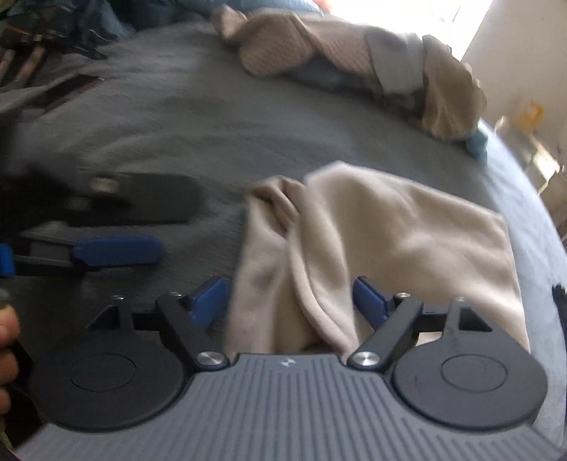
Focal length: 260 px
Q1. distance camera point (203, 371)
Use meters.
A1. Around 0.055 m.

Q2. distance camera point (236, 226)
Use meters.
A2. Around 0.202 m.

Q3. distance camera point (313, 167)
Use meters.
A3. Around 0.284 m.

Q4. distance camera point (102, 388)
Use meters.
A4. Around 0.038 m.

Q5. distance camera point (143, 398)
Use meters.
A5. Around 0.040 m.

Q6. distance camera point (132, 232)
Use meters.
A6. Around 0.159 m.

